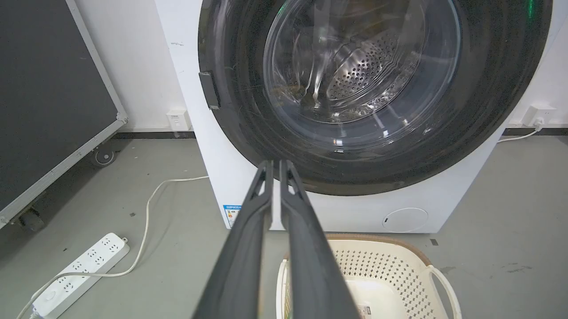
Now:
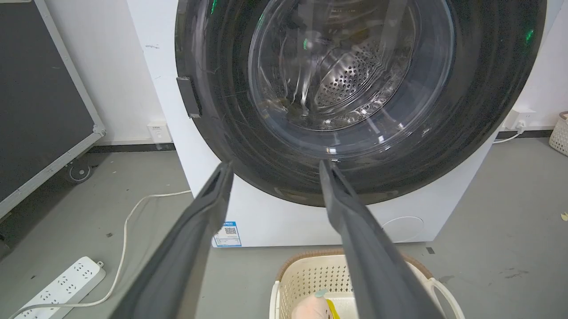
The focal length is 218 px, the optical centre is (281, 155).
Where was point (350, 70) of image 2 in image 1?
[363, 63]
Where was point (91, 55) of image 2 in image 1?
[114, 46]
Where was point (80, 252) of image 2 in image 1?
[106, 229]
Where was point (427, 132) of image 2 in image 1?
[430, 131]
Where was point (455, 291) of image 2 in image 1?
[456, 281]
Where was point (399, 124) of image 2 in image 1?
[404, 120]
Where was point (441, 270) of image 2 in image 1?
[444, 260]
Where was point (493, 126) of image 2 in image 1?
[496, 122]
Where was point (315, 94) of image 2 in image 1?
[327, 86]
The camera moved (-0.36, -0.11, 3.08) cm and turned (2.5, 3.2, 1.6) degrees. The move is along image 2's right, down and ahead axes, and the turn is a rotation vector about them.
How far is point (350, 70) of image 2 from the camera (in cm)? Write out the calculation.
Match in image 1: (363, 63)
Lens distortion: small
Corrected for the turn = (363, 63) rotated by (-2.5, -3.2, -1.6) degrees = (346, 74)
Shift in x = 346 - 350 = -4 px, too small to triangulate
Depth ≈ 37.7 cm
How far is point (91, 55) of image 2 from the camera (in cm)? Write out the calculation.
Match in image 1: (114, 46)
Lens distortion: too large to triangulate
Depth ≈ 81.4 cm
